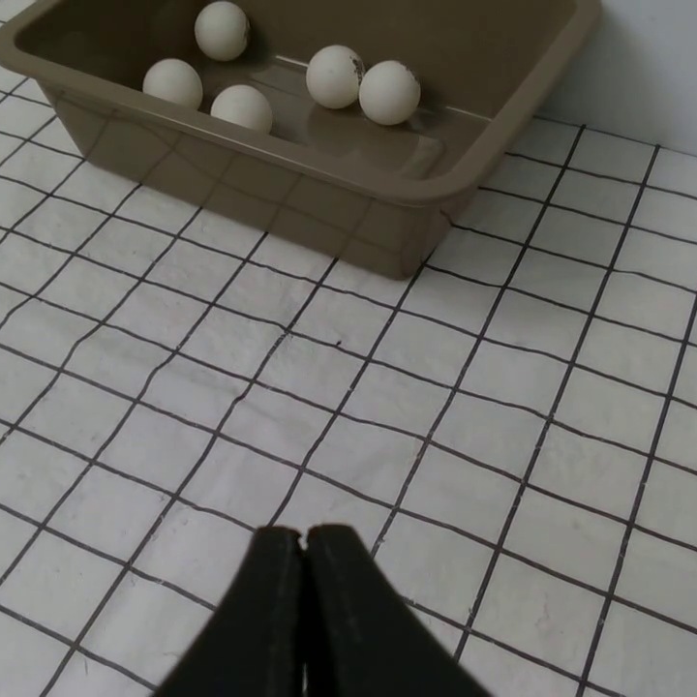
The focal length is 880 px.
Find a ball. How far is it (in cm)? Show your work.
Position in the image: (390, 93)
Edge pixels: (366, 71), (410, 115)
Span in the image = sqrt((410 - 366)**2 + (115 - 71)**2) = 62 px
Real span ~ 4.1 cm
Distance from the camera = focal length * real span / span in the image = 880 * 4.1 / 62 = 58.2 cm
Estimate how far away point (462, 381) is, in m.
0.460
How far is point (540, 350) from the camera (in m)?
0.470
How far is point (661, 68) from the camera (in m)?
0.546
